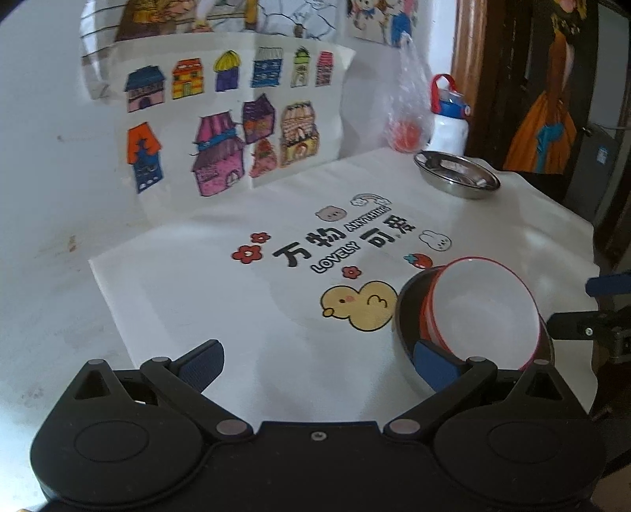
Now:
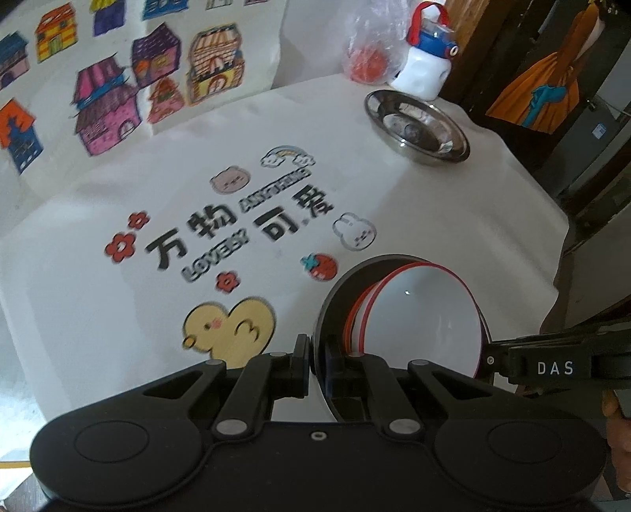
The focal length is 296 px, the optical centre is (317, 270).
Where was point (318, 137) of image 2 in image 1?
[387, 187]
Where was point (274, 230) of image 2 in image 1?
[377, 241]
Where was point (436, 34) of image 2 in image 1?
[451, 100]
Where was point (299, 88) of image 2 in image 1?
[359, 158]
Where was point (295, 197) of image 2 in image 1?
[385, 222]
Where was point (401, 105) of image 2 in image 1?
[441, 162]
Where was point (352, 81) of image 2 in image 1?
[397, 151]
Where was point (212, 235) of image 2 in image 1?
[329, 245]
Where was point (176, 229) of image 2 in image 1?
[297, 242]
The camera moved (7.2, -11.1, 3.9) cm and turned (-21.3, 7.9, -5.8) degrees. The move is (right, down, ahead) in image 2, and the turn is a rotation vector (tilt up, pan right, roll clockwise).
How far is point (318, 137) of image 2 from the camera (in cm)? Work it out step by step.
In image 1: (387, 187)
Lens distortion: too large to triangulate
Estimated depth ~ 34.0 cm
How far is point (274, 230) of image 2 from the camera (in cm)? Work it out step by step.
In image 1: (377, 241)
Lens distortion: small
Corrected for the turn = (377, 241) rotated by (21.3, -7.9, 5.8) degrees = (348, 127)
Parallax in y = 127 - 230 = -103 px
Pixels from centre = 127 - 270 = -143 px
Depth = (focal length * move down - pixels from centre * move ahead) / parallax = (296 * (-11.1) - (-143) * 3.9) / (-103) = (-3285.6 - (-557.7)) / (-103) = -2727.9 / (-103) = 26.5 cm
